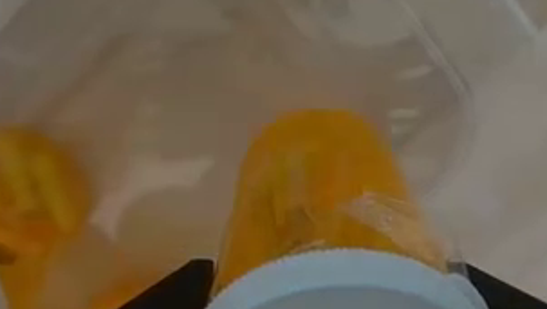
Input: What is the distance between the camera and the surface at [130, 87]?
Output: Approx. 0.146m.
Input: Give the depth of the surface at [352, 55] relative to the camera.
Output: Approx. 0.144m.
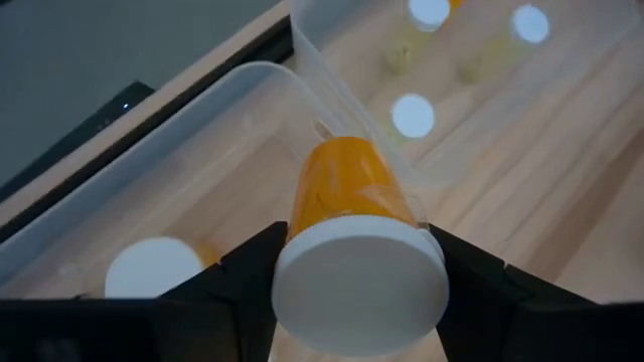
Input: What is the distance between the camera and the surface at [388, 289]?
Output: Approx. 0.074m.
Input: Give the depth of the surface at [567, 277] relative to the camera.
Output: Approx. 0.256m.
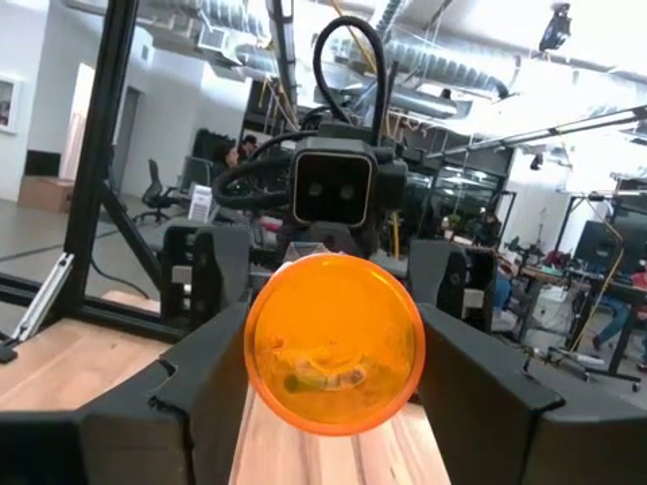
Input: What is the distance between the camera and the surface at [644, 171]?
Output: Approx. 5.121m.
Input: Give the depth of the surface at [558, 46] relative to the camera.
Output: Approx. 3.683m.
